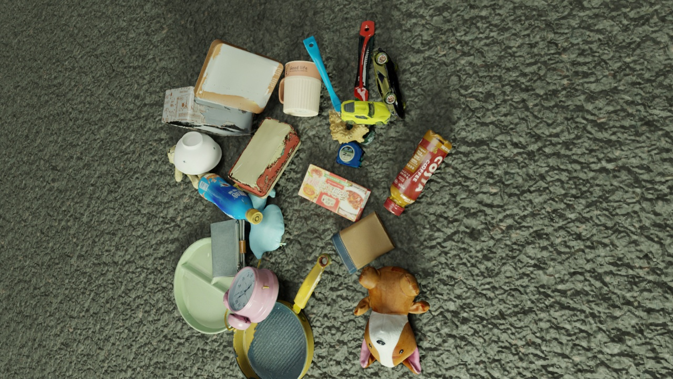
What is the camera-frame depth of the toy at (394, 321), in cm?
91.6
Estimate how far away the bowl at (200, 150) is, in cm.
117.2
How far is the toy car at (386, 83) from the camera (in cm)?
98.6
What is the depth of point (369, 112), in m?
0.961
